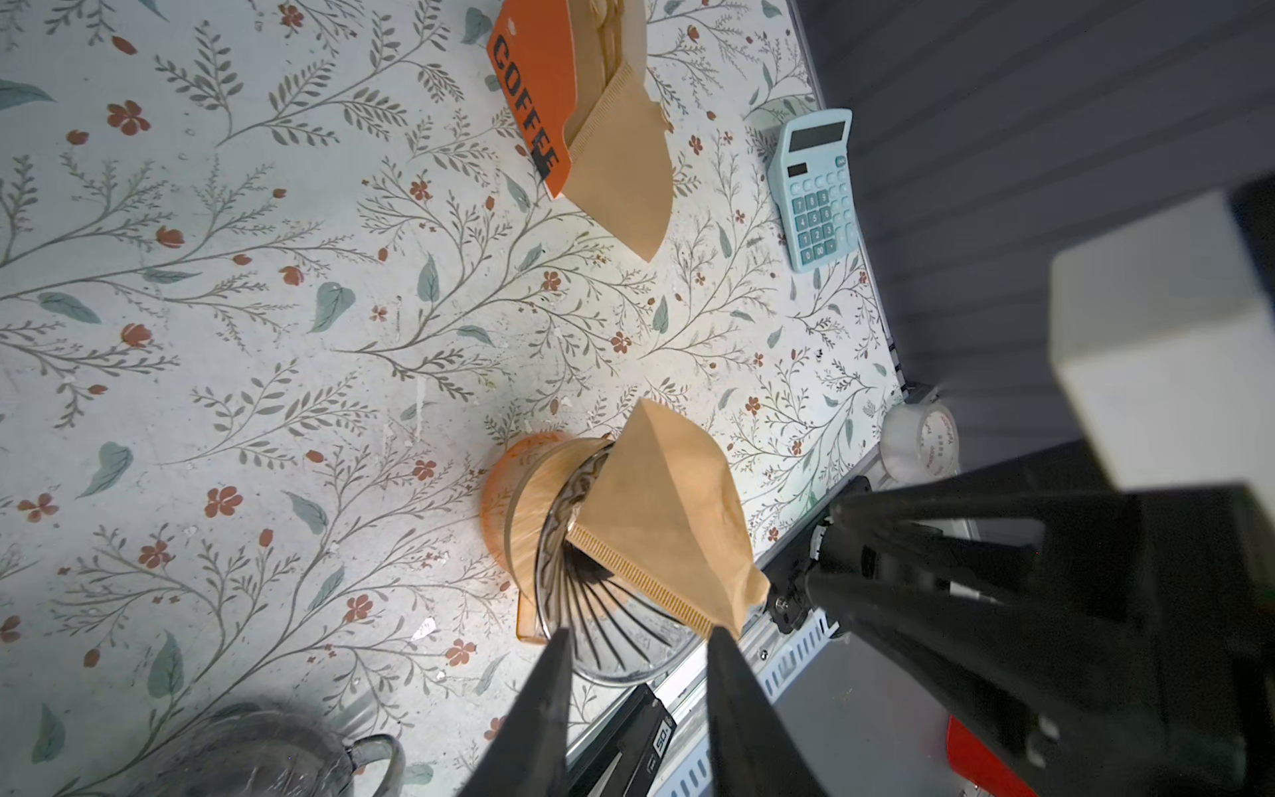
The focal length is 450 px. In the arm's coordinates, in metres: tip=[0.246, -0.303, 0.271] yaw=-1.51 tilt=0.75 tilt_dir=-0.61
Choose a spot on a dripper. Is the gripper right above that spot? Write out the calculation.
Dripper: at (599, 615)
Spot straight below the gripper: (449, 508)
Error right in the image ≈ 0.057 m
Error up in the image ≈ -0.041 m
Image right, in the arm's axes = (cos(yaw), sin(yaw)) = (cos(-1.51), sin(-1.51)) = (0.061, -0.998)
Image up, in the arm's axes = (-sin(yaw), cos(yaw)) = (0.998, 0.061)
Move = error right * image right + error up * image up = 0.057 * (0.061, -0.998) + (-0.041) * (0.998, 0.061) = (-0.037, -0.059) m
Goal = tip + move = (0.246, -0.303) + (-0.037, -0.059) = (0.209, -0.362) m
Length of the move = sqrt((-0.037)^2 + (-0.059)^2) = 0.070 m
Lined up (within 0.02 m)? 0.070 >= 0.02, so no
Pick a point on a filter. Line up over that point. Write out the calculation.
Filter: at (663, 510)
Spot straight below the gripper: (449, 508)
Error right in the image ≈ 0.057 m
Error up in the image ≈ 0.016 m
Image right, in the arm's axes = (cos(yaw), sin(yaw)) = (cos(-1.51), sin(-1.51)) = (0.061, -0.998)
Image up, in the arm's axes = (-sin(yaw), cos(yaw)) = (0.998, 0.061)
Move = error right * image right + error up * image up = 0.057 * (0.061, -0.998) + 0.016 * (0.998, 0.061) = (0.019, -0.056) m
Goal = tip + move = (0.246, -0.303) + (0.019, -0.056) = (0.265, -0.359) m
Length of the move = sqrt(0.019^2 + (-0.056)^2) = 0.059 m
Lined up before the move (within 0.02 m)? 0.059 >= 0.02, so no
